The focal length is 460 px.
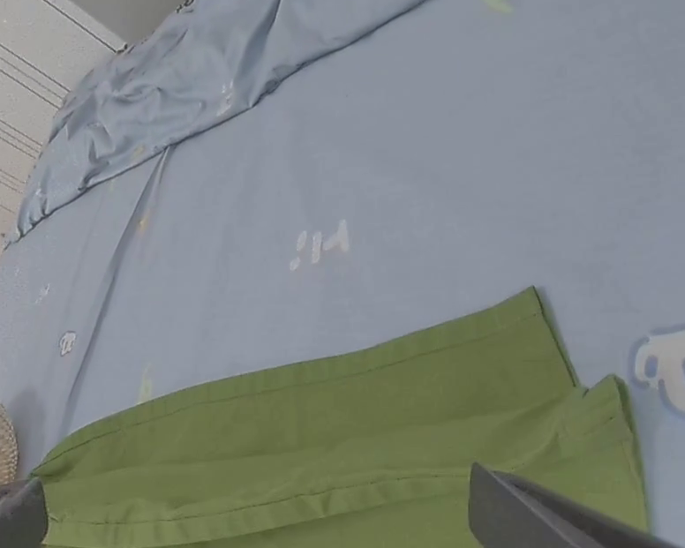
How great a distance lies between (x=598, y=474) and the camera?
163 mm

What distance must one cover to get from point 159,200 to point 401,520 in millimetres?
459

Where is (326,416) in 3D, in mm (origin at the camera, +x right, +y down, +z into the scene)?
(-7, 77, 246)

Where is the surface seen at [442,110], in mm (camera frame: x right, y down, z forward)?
(71, -110, 306)

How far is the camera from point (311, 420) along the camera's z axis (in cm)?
24.9

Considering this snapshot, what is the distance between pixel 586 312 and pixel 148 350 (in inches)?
13.65

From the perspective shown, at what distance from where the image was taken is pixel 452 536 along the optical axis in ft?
0.59

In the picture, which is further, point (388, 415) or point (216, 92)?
point (216, 92)

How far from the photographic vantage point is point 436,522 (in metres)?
0.19

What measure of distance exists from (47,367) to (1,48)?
3.838 ft

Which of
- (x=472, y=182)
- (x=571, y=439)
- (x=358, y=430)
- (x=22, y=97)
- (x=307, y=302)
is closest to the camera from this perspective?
(x=571, y=439)

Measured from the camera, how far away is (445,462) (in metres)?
0.19

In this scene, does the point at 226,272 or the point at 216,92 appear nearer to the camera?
the point at 226,272

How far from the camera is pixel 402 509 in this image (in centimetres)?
19.8

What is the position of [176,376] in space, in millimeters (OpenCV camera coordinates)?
(-132, 85, 351)

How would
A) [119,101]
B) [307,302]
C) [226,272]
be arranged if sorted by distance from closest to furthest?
[307,302], [226,272], [119,101]

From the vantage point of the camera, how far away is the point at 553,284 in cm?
21.4

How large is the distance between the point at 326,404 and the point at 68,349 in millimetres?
418

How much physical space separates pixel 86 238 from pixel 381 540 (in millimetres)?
633

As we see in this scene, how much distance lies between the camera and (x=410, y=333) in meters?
0.25

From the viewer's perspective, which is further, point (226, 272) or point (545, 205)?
point (226, 272)

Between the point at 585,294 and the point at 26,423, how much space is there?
0.62 meters

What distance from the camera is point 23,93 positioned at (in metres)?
1.24
